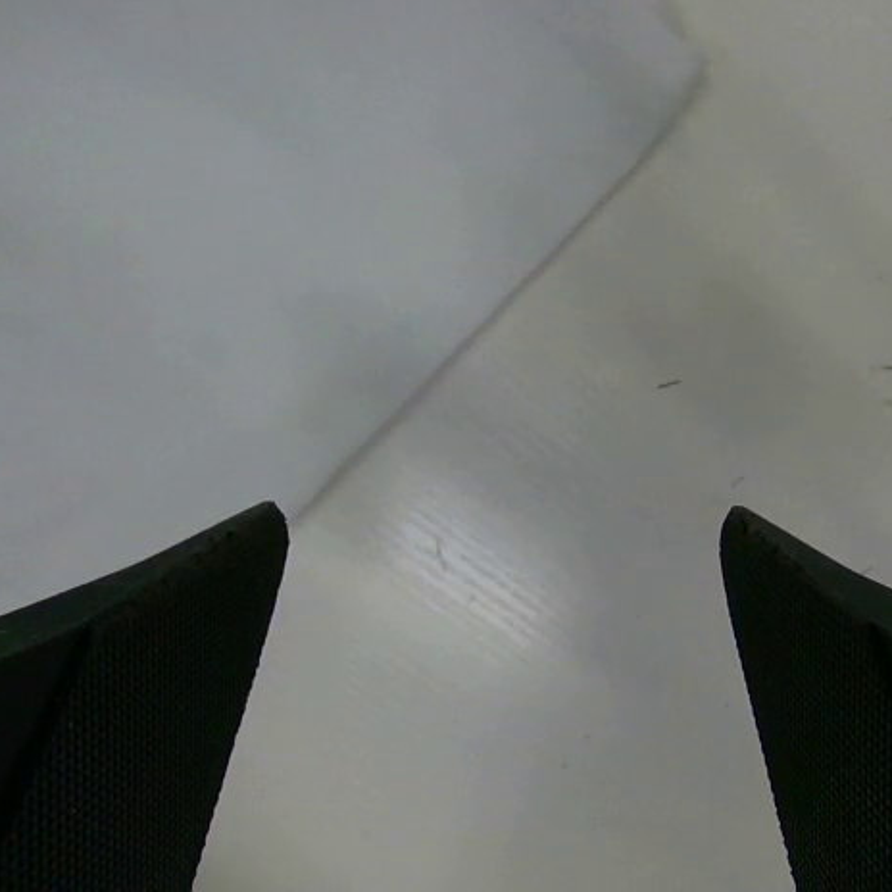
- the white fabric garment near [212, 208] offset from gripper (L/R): 3.3 inches to the left
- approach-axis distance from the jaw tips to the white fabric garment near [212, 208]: 3.9 inches
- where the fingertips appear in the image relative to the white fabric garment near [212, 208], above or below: below
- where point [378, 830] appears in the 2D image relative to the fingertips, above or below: below
